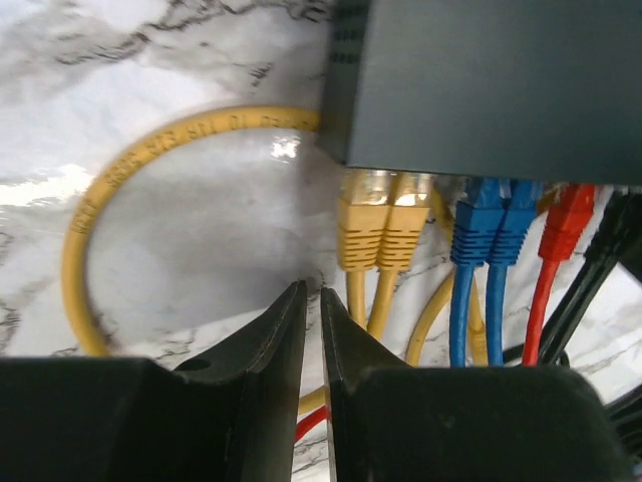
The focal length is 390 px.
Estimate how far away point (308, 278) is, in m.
0.15
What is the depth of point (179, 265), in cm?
13.0
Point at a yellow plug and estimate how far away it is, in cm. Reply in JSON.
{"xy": [362, 205], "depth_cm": 11.0}
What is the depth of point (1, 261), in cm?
11.1
